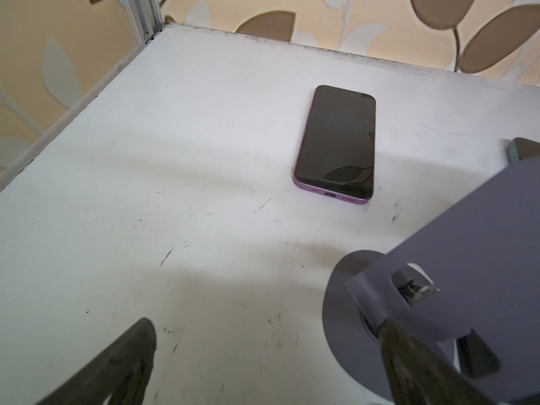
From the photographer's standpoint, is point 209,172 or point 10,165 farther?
point 10,165

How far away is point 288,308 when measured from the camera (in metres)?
0.148

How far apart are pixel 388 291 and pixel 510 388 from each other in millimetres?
45

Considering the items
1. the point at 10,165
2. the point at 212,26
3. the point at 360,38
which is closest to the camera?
the point at 10,165

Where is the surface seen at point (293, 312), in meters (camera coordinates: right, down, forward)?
(0.015, 0.066, 0.147)

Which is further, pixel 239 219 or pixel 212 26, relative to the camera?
pixel 212 26

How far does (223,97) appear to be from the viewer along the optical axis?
10.31 inches

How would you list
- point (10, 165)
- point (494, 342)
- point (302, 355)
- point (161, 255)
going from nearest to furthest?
point (494, 342), point (302, 355), point (161, 255), point (10, 165)

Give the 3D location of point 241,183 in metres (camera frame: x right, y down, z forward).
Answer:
(-0.025, -0.016, 0.198)

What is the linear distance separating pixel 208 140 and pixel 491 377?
9.12 inches

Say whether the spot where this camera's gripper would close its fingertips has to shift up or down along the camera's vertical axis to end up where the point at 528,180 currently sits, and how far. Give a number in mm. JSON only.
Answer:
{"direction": "up", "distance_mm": 57}

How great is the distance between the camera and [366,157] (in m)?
0.216

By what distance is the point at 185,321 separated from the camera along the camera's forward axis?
0.140 meters

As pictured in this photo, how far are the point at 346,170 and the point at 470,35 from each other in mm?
327

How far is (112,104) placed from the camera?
23.9 cm

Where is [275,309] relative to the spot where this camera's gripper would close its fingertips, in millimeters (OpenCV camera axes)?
(4, 15, 51)

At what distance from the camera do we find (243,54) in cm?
31.7

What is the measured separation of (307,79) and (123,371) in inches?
12.46

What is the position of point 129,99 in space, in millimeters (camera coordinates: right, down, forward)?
(-154, -105, 245)

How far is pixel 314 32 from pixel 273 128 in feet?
0.753

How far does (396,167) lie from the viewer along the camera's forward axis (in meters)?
0.223

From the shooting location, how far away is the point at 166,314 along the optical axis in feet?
0.461

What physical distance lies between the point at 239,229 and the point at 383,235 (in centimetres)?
11.5

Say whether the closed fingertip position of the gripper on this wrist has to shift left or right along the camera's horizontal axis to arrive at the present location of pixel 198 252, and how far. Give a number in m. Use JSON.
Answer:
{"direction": "left", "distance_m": 0.051}

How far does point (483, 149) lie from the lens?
0.248 metres

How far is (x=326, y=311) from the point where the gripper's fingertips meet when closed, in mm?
66
